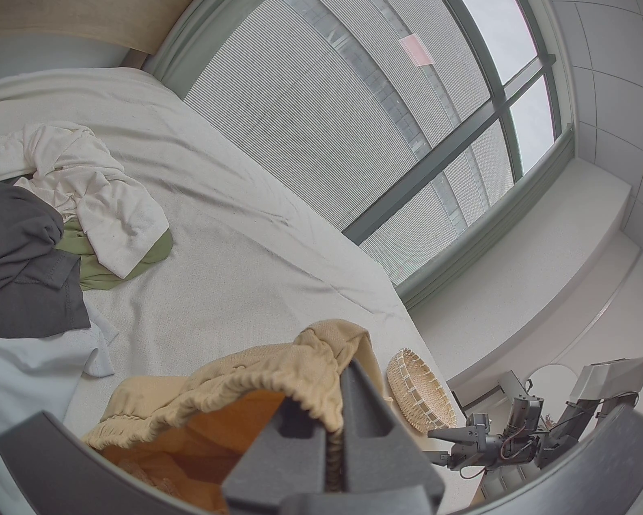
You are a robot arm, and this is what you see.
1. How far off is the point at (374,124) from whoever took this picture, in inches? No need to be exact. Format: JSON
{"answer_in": 44}
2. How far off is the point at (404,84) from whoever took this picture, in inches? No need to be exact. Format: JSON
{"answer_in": 38}
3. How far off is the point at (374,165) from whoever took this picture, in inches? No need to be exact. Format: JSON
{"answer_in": 50}
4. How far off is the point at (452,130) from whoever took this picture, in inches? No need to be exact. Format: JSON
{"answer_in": 47}
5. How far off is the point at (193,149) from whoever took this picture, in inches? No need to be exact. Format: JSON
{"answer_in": 21}
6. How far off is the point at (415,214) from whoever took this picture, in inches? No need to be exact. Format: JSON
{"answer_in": 57}
